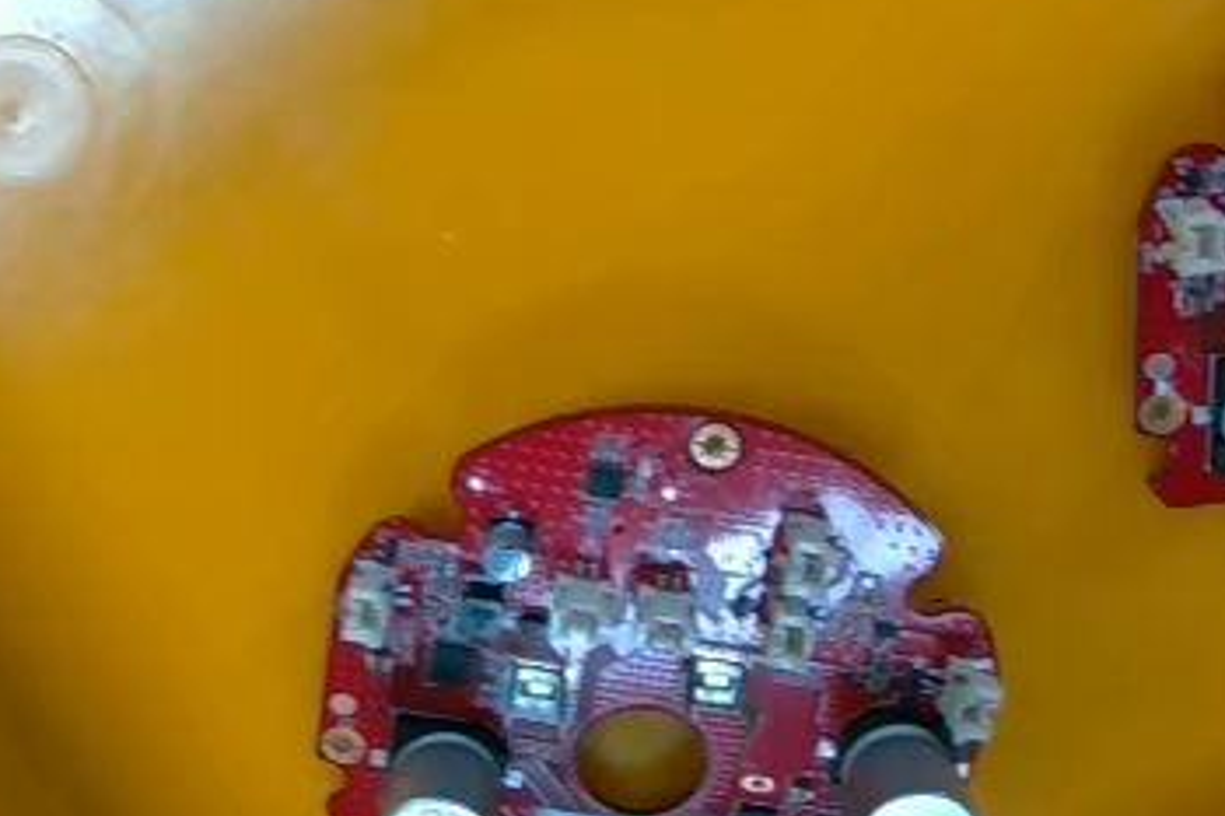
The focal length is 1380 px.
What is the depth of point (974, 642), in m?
0.187
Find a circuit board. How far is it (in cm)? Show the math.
Location: (768, 607)
Edges: (334, 645), (990, 732)
Size in pixels = sqrt((990 - 334)**2 + (732 - 645)**2) = 662 px
Physical size ~ 8.9 cm
Depth = focal length * physical size / size in pixels = 1380 * 8.9 / 662 = 18.6 cm
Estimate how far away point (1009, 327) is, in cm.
19.1
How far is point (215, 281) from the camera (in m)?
0.189
